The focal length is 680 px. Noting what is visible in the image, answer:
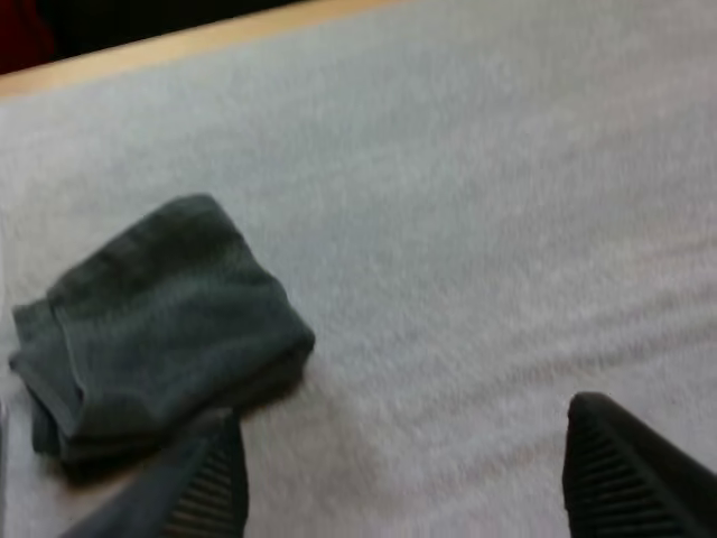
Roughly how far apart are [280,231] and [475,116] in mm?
210

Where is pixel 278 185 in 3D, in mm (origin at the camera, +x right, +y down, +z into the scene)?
(-80, -81, 574)

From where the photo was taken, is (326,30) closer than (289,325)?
No

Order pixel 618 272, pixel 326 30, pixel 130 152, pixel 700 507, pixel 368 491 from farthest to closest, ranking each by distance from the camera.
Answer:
pixel 326 30
pixel 130 152
pixel 618 272
pixel 368 491
pixel 700 507

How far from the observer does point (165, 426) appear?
1.274ft

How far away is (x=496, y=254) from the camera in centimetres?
50.2

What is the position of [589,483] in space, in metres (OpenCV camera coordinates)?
(0.030, 0.028, 0.095)

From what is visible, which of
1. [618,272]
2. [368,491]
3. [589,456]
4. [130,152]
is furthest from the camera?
[130,152]

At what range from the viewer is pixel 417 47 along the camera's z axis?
0.691 meters

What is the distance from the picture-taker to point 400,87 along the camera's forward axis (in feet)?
2.130

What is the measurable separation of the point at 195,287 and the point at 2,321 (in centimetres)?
17.6

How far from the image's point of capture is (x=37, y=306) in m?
0.455

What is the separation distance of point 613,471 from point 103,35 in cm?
137.8

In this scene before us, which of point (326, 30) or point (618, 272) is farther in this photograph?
point (326, 30)

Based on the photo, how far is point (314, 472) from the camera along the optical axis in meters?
0.405

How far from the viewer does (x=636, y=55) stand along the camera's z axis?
0.650 metres

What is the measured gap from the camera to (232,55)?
70.9cm

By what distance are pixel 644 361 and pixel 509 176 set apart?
0.634ft

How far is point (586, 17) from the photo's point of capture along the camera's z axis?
699mm

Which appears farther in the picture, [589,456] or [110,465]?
[110,465]

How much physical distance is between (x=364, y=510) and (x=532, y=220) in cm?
25.5

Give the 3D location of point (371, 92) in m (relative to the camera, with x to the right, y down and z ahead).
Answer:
(-0.002, -0.180, 0.649)

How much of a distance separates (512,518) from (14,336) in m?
0.364
